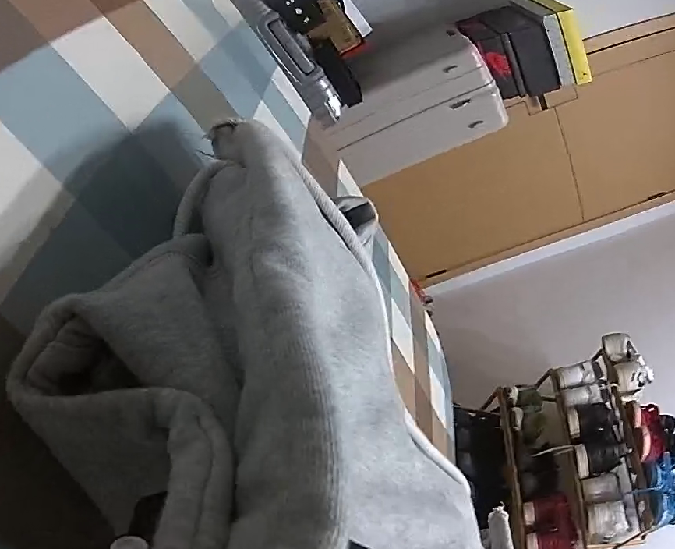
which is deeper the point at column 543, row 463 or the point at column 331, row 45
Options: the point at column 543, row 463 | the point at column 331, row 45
the point at column 543, row 463
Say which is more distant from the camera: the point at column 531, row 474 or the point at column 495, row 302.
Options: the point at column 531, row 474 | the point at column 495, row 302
the point at column 495, row 302
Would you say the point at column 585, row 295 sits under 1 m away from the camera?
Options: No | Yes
No
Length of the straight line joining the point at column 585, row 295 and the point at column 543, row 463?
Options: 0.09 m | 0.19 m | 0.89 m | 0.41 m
0.89 m
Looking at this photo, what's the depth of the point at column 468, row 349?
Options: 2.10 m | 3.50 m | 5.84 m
2.10 m
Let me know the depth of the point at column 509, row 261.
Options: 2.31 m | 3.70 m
2.31 m
